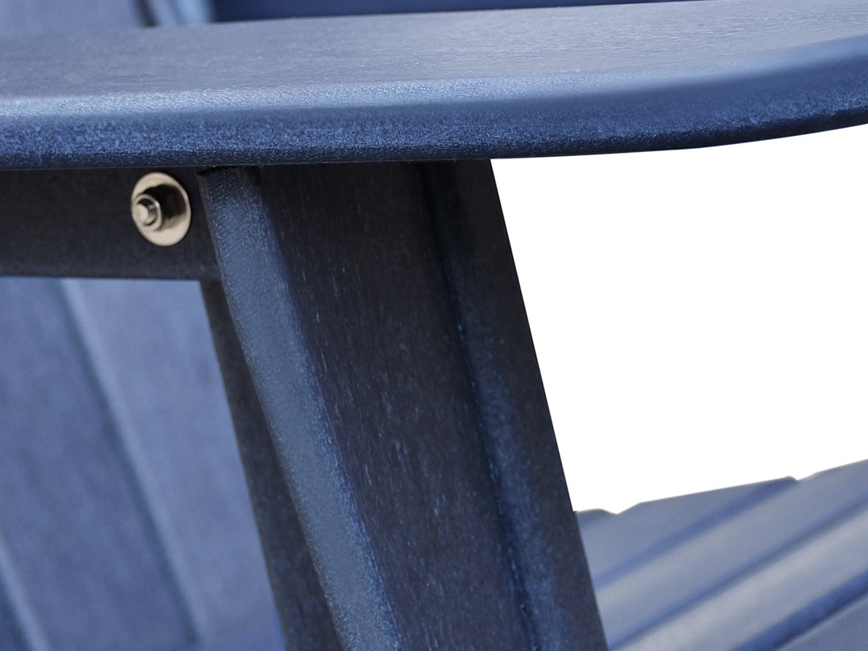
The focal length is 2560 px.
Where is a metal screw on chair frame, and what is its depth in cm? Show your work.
Location: (160, 208)
Endpoints: (149, 172), (172, 245)
Apparent span = sqrt((172 - 149)^2 + (245 - 172)^2) = 77 px
Physical span: about 1.8 cm
Depth = focal length * physical span / apparent span = 2560 * 1.8 / 77 = 59.8 cm
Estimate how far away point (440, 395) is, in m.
0.610
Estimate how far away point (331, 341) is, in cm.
57.6
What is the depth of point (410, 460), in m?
0.596
